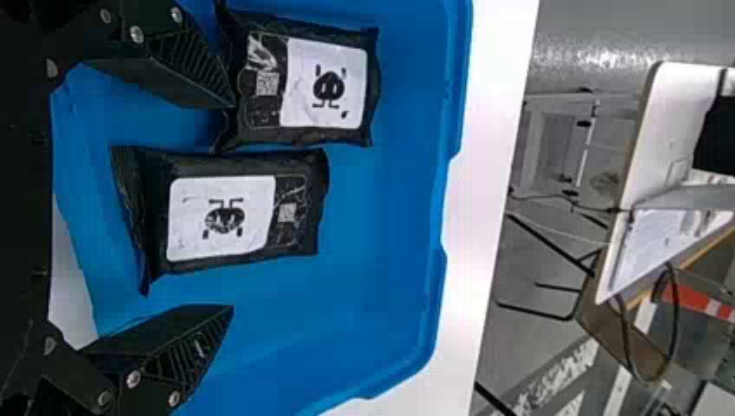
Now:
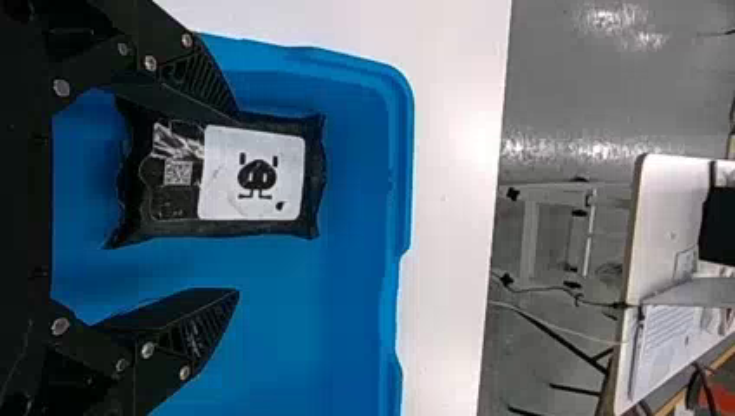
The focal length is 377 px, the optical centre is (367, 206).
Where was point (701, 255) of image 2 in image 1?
[694, 164]
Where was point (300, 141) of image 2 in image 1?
[363, 53]
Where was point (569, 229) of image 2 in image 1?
[568, 140]
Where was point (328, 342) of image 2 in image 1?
[377, 236]
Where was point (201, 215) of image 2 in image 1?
[283, 123]
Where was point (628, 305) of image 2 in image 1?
[621, 210]
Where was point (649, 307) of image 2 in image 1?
[639, 212]
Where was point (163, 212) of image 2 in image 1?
[255, 120]
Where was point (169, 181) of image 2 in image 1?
[260, 91]
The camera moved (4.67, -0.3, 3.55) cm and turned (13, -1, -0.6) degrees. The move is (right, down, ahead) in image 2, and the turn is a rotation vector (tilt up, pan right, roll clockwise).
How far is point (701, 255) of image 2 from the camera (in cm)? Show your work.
Match in image 1: (694, 164)
Lens distortion: small
Without the rotation = (694, 164) rotated by (-13, 1, 0.6) degrees = (706, 253)
Shift in x = 706 - 701 = 5 px, too small to triangulate
Depth: about 100.1 cm
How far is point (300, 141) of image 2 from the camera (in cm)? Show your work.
Match in image 1: (363, 53)
Lens distortion: small
Without the rotation = (363, 53) rotated by (-13, 1, 0.6) degrees = (371, 146)
Shift in x = 371 - 300 = 71 px
Pixels from centre = 371 - 367 = 4 px
Depth = (focal length * move right - pixels from centre * move ahead) / shift = (377 * 4.67 - 4 * 3.55) / 71 = (1760.59 - 14.2) / 71 = 1746.39 / 71 = 24.6 cm
